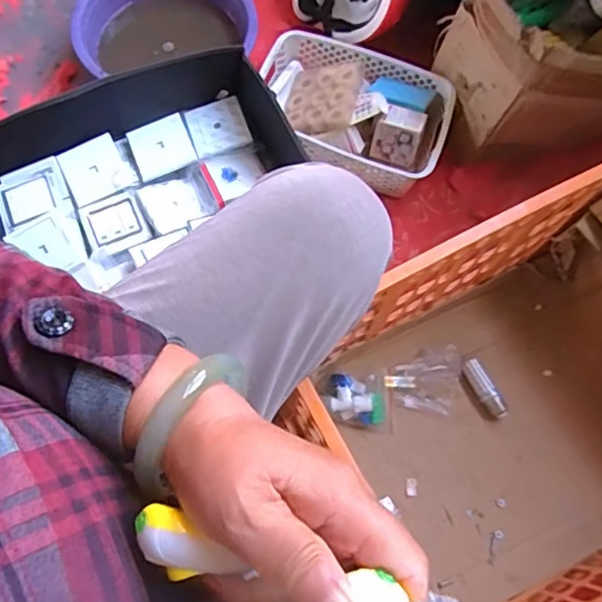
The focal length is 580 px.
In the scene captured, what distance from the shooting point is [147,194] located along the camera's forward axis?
0.831 metres

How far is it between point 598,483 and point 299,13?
2.914 feet

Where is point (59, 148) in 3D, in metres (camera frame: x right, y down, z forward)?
(-0.356, -0.225, 0.821)

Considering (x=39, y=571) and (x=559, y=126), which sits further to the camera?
(x=559, y=126)

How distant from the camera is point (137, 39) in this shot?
0.973 m

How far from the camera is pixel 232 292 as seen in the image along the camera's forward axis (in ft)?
1.345

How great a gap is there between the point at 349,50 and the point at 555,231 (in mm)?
442

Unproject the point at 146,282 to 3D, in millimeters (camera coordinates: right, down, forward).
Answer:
(-114, -14, 421)

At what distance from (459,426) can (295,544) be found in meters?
0.659

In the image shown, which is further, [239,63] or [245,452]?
[239,63]

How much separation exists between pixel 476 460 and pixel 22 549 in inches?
28.29

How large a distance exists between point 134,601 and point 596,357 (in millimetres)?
817

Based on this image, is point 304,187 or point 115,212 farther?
point 115,212

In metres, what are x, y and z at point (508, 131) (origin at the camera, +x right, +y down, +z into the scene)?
(0.303, -0.251, 0.883)

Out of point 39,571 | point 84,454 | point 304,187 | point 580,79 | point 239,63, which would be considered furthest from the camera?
point 239,63

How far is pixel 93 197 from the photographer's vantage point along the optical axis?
0.822m

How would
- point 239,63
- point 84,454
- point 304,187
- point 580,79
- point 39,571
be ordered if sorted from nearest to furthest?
1. point 39,571
2. point 84,454
3. point 304,187
4. point 580,79
5. point 239,63

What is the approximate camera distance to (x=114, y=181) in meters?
0.828

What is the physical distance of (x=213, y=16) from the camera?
3.232 feet

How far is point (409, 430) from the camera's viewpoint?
822mm

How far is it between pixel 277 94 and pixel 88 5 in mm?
340

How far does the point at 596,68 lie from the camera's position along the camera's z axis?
0.733 m

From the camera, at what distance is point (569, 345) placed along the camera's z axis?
88.6 cm
